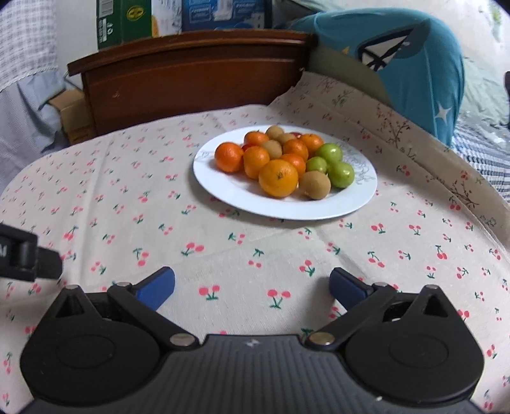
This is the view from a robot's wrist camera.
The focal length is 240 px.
the blue pillow at pixel (414, 70) distance from lens: 18.8 cm
the brown kiwi at pixel (315, 184) span across: 2.9 cm
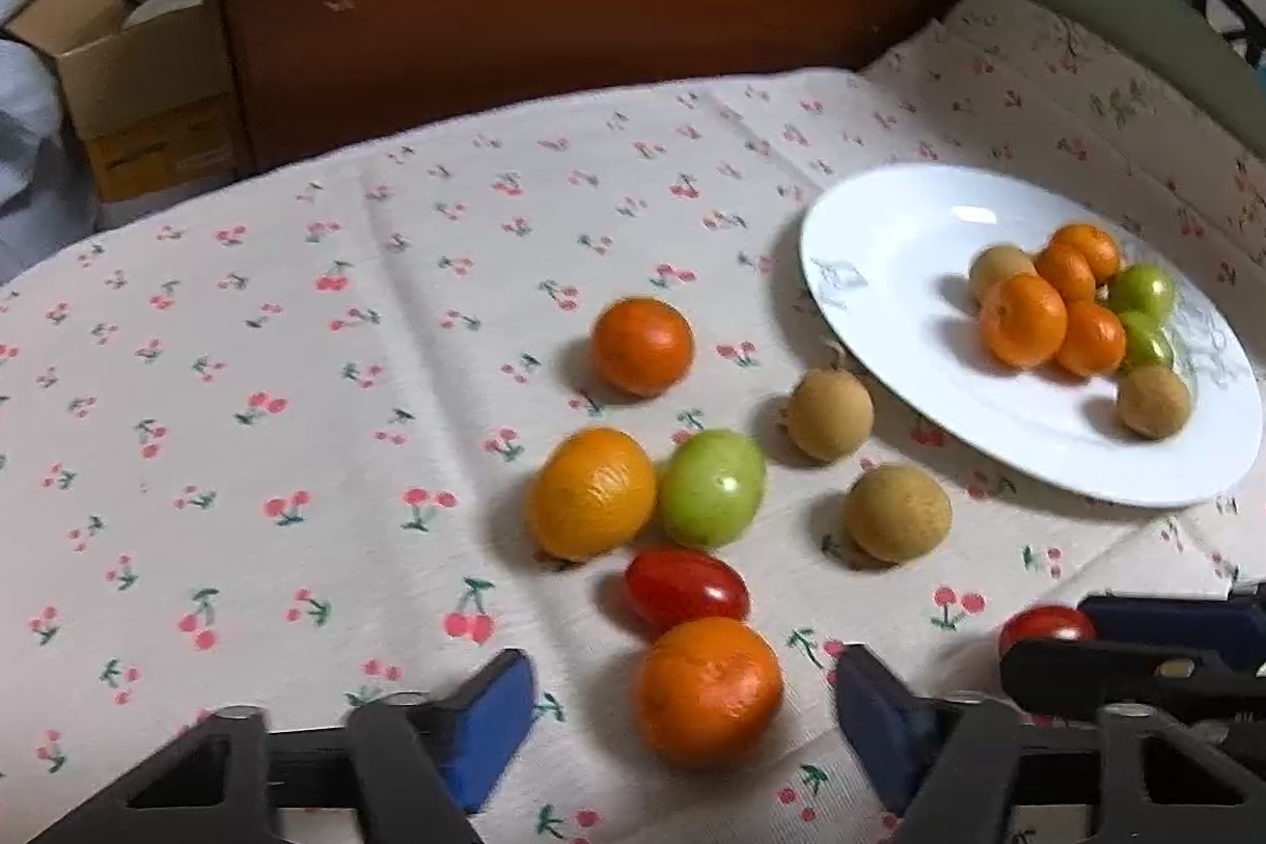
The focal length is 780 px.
the orange mandarin at pixel (709, 691) distance from lens: 15.6 cm
the orange mandarin at pixel (709, 691) span across: 3.3 cm
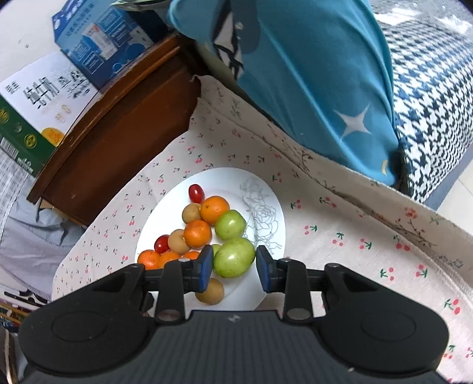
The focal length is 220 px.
the smooth green fruit at pixel (233, 257) distance from lens: 14.0 cm
the smooth green fruit at pixel (233, 257) span across: 2.4 cm
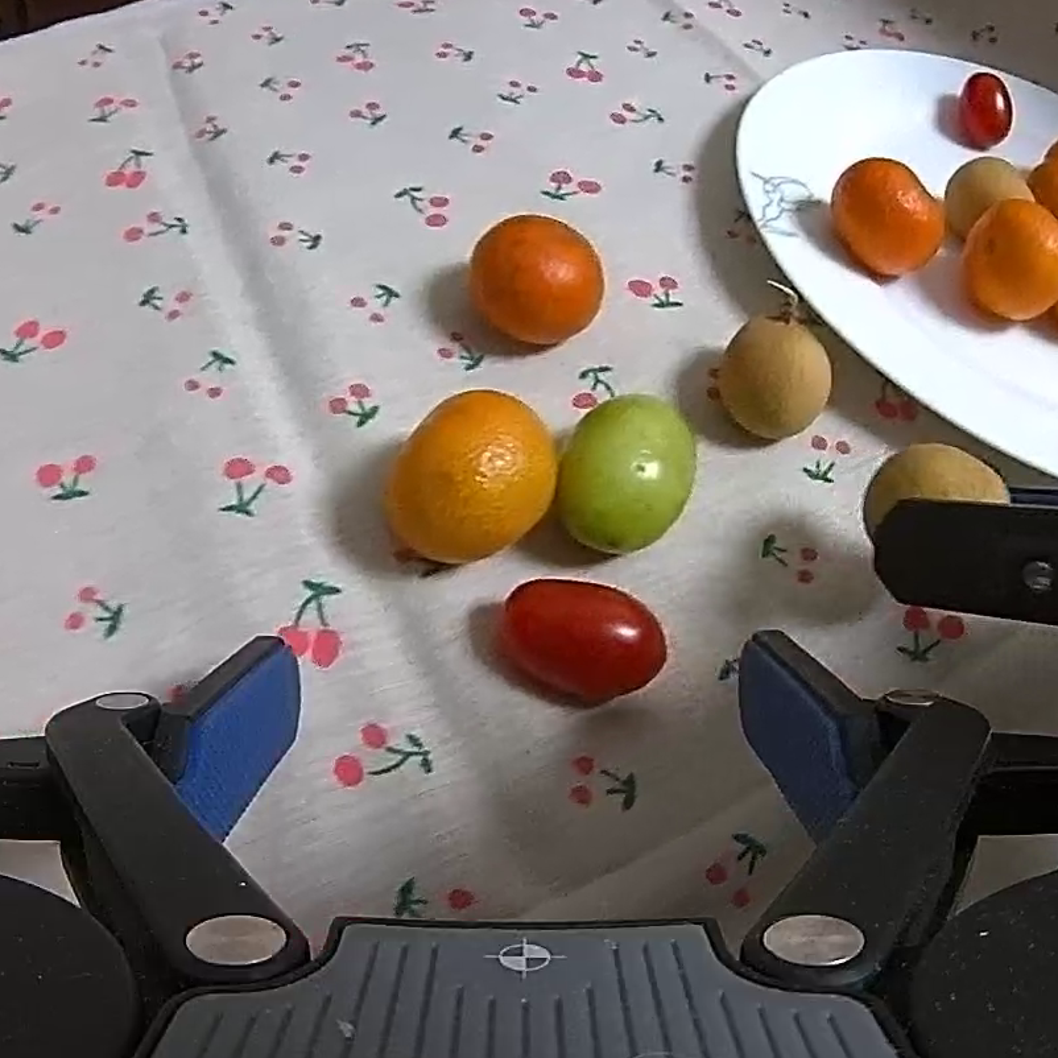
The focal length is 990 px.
the green fruit at pixel (628, 471) distance from lens: 19.3 cm
the red tomato at pixel (582, 640) span across: 2.3 cm
